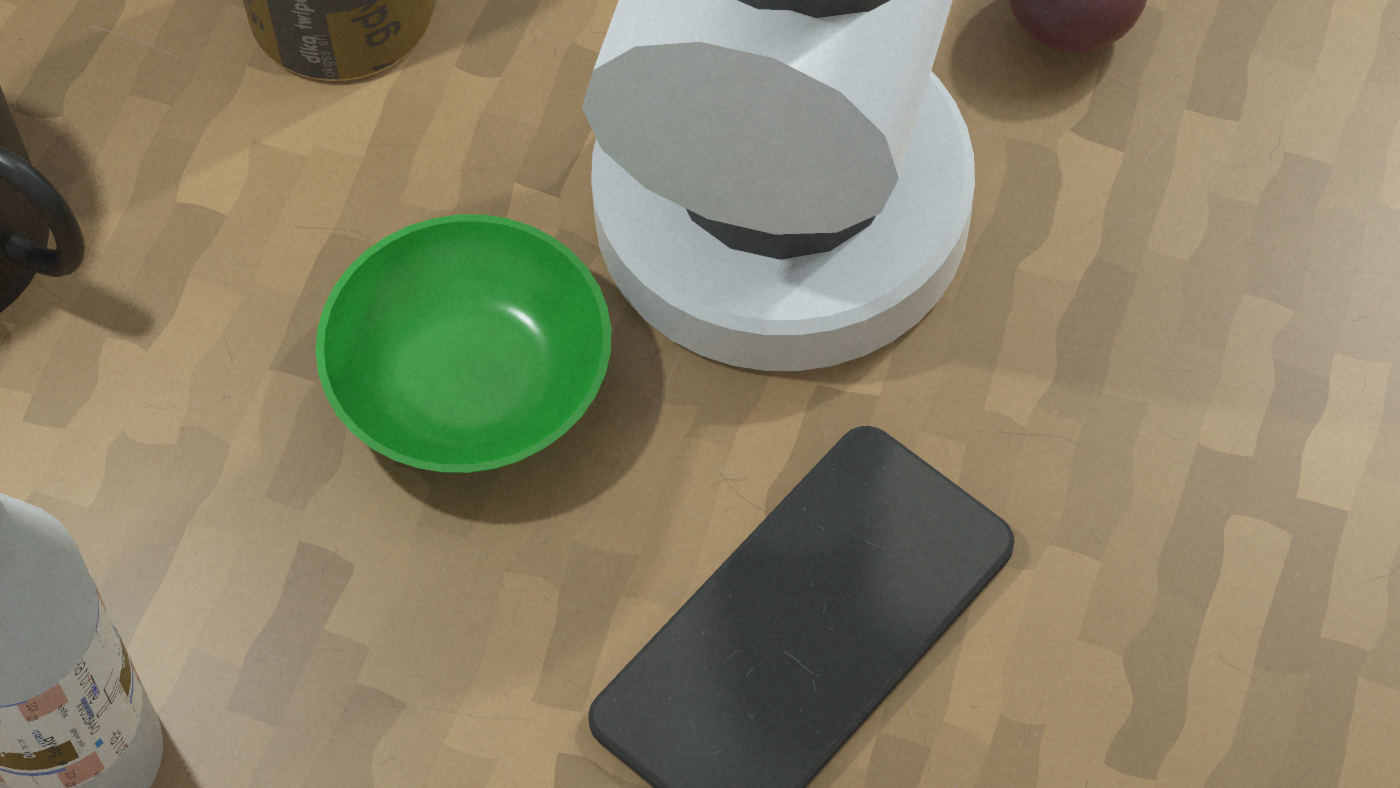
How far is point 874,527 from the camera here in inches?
41.32

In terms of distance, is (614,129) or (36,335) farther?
(36,335)

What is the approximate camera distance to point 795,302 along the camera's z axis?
3.487 ft

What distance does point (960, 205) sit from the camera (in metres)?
1.08

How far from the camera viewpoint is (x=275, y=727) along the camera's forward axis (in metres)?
1.03

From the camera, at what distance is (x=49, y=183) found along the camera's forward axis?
103.0 cm

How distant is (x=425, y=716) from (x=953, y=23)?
1.151ft

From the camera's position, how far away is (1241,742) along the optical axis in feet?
3.34

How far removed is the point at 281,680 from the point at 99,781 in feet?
0.27

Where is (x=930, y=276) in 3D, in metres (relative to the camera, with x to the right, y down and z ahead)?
(0.084, -0.043, 1.072)

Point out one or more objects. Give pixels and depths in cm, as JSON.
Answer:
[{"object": "bowl", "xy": [463, 343], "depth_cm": 109.3}]

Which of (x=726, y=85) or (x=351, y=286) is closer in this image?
(x=726, y=85)

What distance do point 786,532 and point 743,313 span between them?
0.264ft

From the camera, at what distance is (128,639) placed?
3.421 feet

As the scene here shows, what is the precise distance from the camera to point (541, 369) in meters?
1.09

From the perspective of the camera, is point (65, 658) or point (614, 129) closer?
point (65, 658)

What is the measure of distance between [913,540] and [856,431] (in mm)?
48

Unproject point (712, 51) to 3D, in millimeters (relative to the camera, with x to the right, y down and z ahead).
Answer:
(4, -109, 934)
